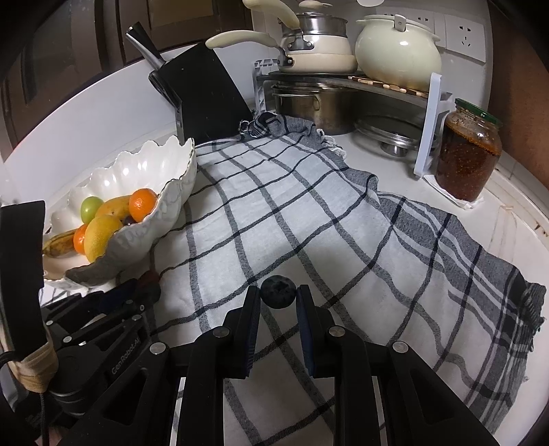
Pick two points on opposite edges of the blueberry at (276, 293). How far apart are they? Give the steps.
Actual span ~ 1.9 cm
Opposite edges: (273, 308), (282, 275)
Span in pixels = sqrt((282 - 273)**2 + (308 - 275)**2) = 34 px
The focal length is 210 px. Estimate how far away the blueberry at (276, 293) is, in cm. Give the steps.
Depth = focal length * actual span / span in pixels = 210 * 1.9 / 34 = 11.7 cm
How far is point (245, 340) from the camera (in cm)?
7.3
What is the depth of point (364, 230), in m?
0.203
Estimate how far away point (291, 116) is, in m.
0.381
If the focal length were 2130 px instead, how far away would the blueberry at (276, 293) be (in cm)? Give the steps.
Depth = focal length * actual span / span in pixels = 2130 * 1.9 / 34 = 119.0 cm
